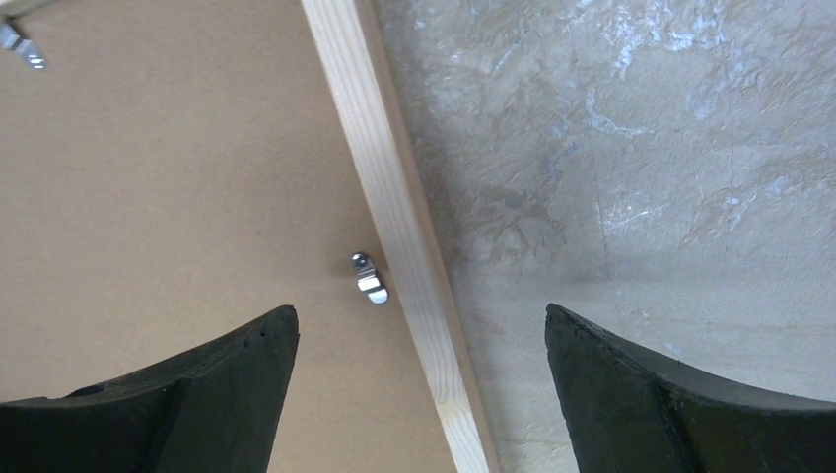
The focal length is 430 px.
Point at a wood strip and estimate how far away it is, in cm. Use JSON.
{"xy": [343, 22], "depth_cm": 12.9}
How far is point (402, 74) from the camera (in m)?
0.141
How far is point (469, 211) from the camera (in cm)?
15.7
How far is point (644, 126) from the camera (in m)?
0.136
